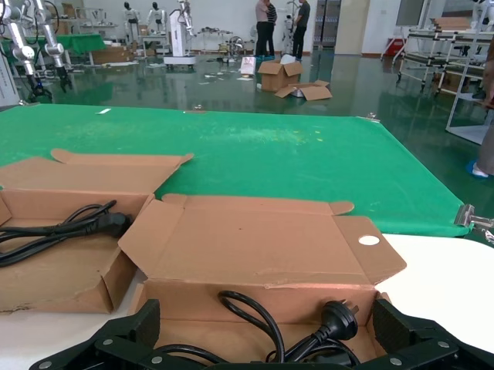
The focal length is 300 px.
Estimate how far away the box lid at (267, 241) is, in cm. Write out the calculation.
Real size ≈ 31.2 cm
Edges: (124, 236), (391, 247)
Apparent size = √((391 - 124)² + (247 - 236)²) = 267 px
Depth = focal length × real size / apparent size = 300 × 31.2 / 267 = 35.1 cm
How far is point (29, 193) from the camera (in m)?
0.46
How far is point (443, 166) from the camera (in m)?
2.18
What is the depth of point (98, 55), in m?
6.08
